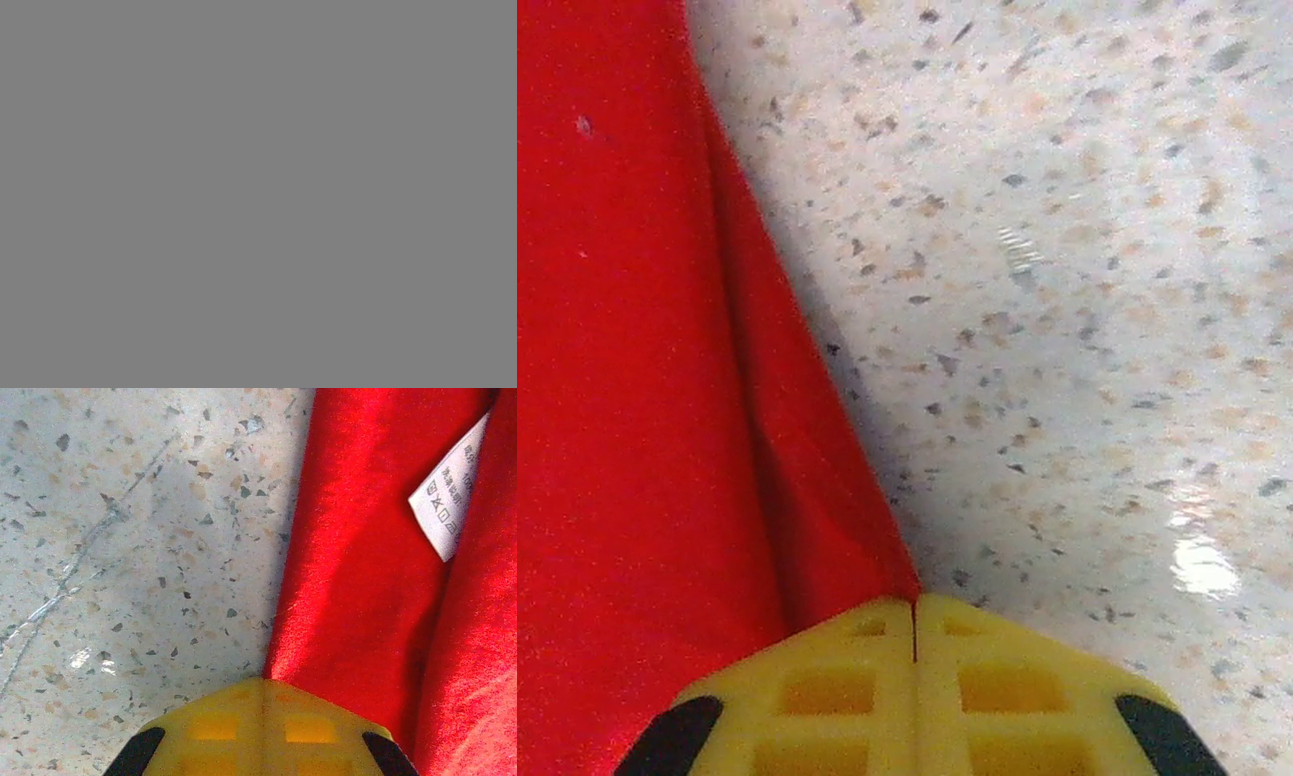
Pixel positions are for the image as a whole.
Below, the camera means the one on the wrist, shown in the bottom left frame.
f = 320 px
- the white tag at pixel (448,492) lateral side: right
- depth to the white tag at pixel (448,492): 8.4 centimetres
